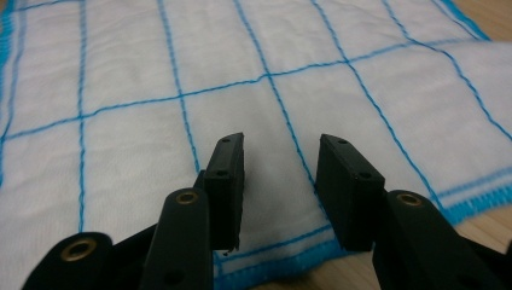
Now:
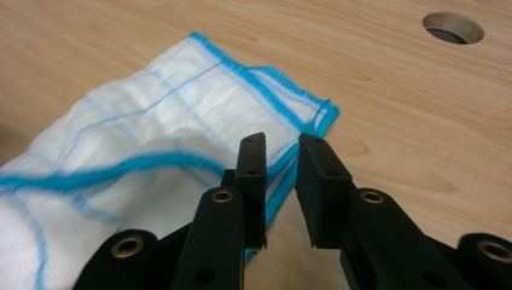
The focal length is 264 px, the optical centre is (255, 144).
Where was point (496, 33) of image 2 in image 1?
out of view
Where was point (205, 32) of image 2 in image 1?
out of view
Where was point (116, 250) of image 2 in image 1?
on the gripper
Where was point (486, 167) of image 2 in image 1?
out of view
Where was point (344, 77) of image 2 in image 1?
out of view
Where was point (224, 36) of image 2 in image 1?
out of view
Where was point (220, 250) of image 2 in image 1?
on the gripper
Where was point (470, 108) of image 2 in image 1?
out of view
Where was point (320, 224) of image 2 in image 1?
on the gripper
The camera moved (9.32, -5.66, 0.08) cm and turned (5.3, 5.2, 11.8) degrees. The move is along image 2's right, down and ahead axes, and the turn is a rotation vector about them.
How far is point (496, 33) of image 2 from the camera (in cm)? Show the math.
In image 1: out of view, so can't triangulate
Depth by eye: about 22.7 cm
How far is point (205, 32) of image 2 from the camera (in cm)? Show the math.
In image 1: out of view, so can't triangulate
Depth by eye: about 23.1 cm
